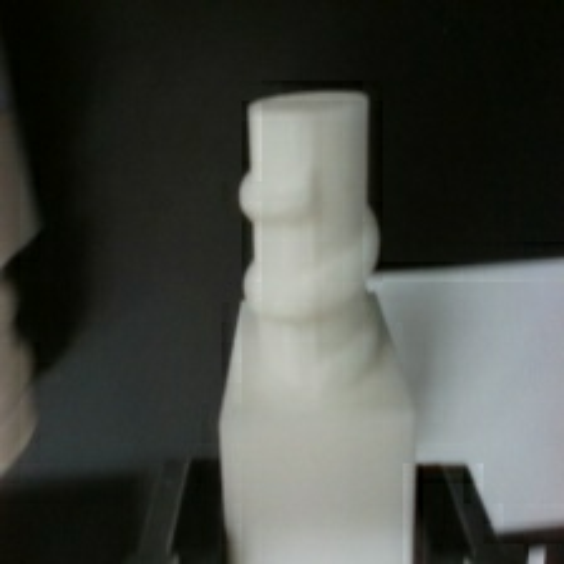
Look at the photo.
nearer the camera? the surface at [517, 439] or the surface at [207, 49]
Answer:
The closer one is the surface at [207, 49].
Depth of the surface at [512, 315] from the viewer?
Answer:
Estimated at 12.4 centimetres.
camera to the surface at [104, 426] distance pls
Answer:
The camera is 11.8 centimetres from the surface at [104, 426].
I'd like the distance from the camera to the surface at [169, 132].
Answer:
Depth: 10.7 centimetres.
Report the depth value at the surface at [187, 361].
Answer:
Approximately 11.7 centimetres.
